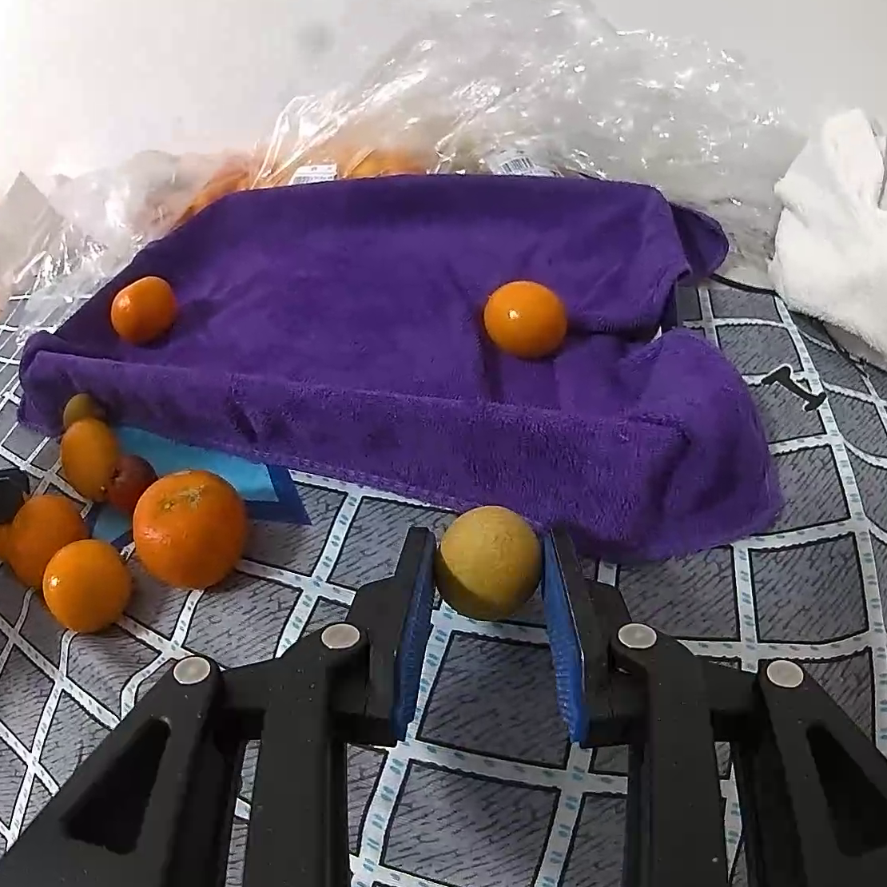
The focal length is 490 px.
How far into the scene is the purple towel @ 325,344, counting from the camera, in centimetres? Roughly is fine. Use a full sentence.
The z-distance from the camera to the purple towel @ 325,344 is 22 cm.
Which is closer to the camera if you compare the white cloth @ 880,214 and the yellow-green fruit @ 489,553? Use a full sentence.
Weighing the white cloth @ 880,214 against the yellow-green fruit @ 489,553 for camera distance, the nearer is the yellow-green fruit.
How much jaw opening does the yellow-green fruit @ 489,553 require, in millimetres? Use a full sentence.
To fit around the yellow-green fruit @ 489,553, the fingers should spread 26 mm.
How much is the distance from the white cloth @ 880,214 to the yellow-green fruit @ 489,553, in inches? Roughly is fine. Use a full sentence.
The straight-line distance between the white cloth @ 880,214 and the yellow-green fruit @ 489,553 is 9 in.
